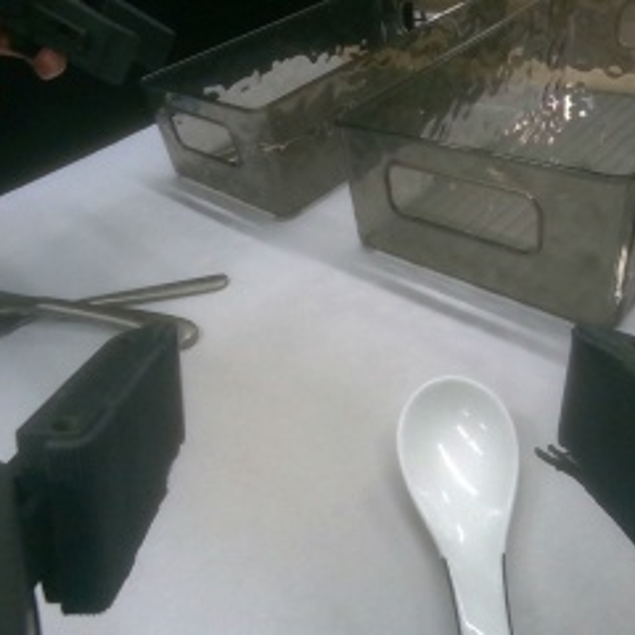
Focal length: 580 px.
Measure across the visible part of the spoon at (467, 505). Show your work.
Real span ≈ 3.1 cm
Edge pixels: (416, 505), (511, 505)
Span in pixels = 511 - 416 = 95 px
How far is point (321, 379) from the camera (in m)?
0.266
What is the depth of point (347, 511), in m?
0.212
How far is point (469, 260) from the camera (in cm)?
28.2
